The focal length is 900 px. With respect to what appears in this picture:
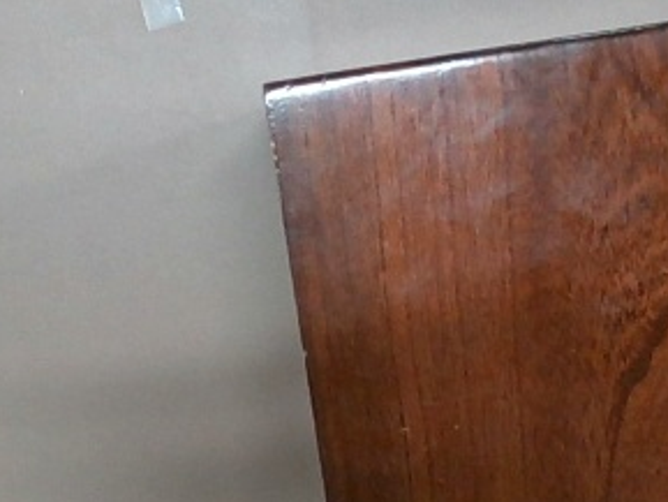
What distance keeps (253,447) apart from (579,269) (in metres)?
0.287

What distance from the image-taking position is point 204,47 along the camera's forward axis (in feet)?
1.839

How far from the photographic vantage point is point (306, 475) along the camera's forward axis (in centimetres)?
59.3

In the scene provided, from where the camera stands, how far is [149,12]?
0.555 meters

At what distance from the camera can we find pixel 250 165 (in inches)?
22.45

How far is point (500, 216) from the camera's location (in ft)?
1.226

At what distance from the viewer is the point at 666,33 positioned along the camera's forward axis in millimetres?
372

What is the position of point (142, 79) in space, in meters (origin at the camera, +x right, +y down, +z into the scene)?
(-0.122, -0.109, 0.560)

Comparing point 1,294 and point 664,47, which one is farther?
point 1,294

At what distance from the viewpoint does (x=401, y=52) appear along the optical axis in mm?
570

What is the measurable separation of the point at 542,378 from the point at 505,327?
0.027m

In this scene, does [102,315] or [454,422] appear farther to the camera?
[102,315]

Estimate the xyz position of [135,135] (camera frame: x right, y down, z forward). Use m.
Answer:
(-0.127, -0.074, 0.563)

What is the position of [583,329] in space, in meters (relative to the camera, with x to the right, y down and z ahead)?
(0.102, 0.032, 0.381)

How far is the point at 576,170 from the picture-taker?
37.4 cm

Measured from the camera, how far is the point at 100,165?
0.563 metres

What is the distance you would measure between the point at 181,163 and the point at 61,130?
0.261ft

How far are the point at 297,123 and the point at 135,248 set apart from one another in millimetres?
241

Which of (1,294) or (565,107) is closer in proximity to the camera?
(565,107)

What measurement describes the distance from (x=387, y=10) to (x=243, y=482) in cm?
31.9

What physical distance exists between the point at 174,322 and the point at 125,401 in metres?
0.061
